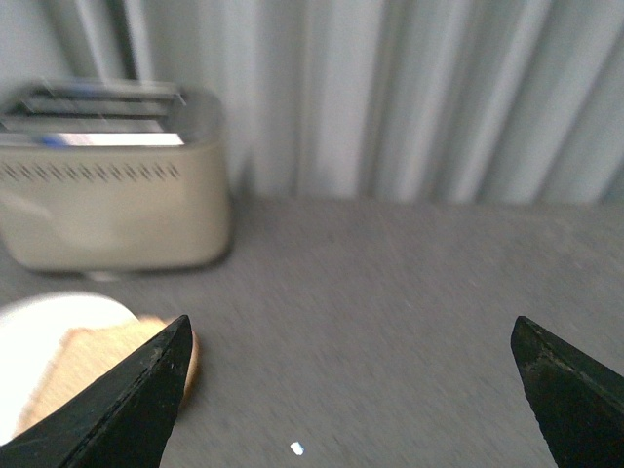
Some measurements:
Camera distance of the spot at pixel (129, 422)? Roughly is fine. 7 cm
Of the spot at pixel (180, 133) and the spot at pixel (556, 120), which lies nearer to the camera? The spot at pixel (180, 133)
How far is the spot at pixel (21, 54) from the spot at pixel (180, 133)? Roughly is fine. 28 cm
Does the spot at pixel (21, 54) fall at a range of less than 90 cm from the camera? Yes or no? Yes
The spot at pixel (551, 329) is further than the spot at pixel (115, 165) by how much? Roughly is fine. 8 cm
